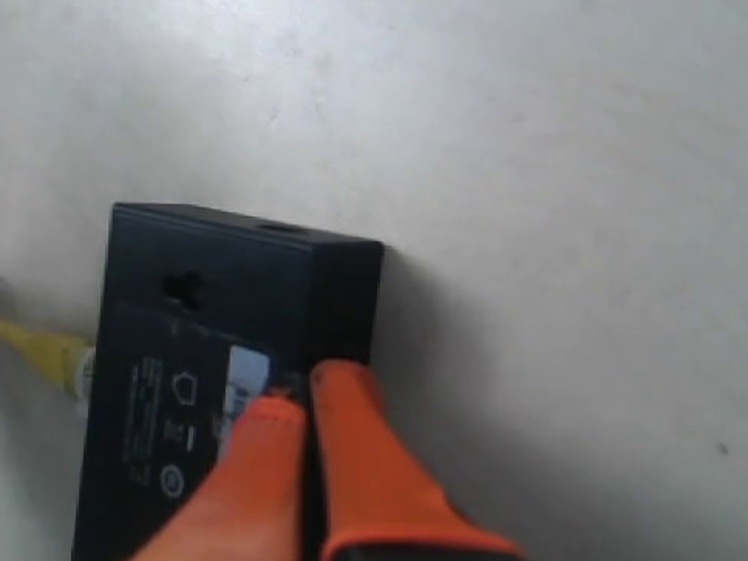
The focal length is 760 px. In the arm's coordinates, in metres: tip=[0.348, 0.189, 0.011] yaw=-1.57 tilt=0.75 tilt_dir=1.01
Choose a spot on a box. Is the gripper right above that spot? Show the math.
Box: pixel (144, 427)
Going straight down, the gripper lands at: (411, 405)
Offset right in the image ≈ -0.035 m
Offset up in the image ≈ -0.004 m
Image right, in the arm's axes = (cos(yaw), sin(yaw)) = (cos(-1.57), sin(-1.57)) = (0.001, -1.000)
Image up, in the arm's axes = (-sin(yaw), cos(yaw)) = (1.000, 0.001)
Move = offset right × image right + offset up × image up = -0.035 × (0.001, -1.000) + (-0.004) × (1.000, 0.001) = (-0.004, 0.035) m
New position = tip + move = (0.348, 0.189) + (-0.004, 0.035) = (0.344, 0.224) m
Length of the move = √((-0.004)² + 0.035²) = 0.035 m
Lined up (within 0.02 m)? 0.035 ≥ 0.02, so no
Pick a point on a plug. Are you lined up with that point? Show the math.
Plug: pixel (78, 373)
Going straight down, the gripper lands at: (411, 405)
Offset right in the image ≈ -0.076 m
Offset up in the image ≈ -0.001 m
Image right, in the arm's axes = (cos(yaw), sin(yaw)) = (cos(-1.57), sin(-1.57)) = (0.001, -1.000)
Image up, in the arm's axes = (-sin(yaw), cos(yaw)) = (1.000, 0.001)
Move = offset right × image right + offset up × image up = -0.076 × (0.001, -1.000) + (-0.001) × (1.000, 0.001) = (-0.001, 0.076) m
New position = tip + move = (0.348, 0.189) + (-0.001, 0.076) = (0.347, 0.265) m
Length of the move = √((-0.001)² + 0.076²) = 0.076 m
Lined up (within 0.02 m)? 0.076 ≥ 0.02, so no
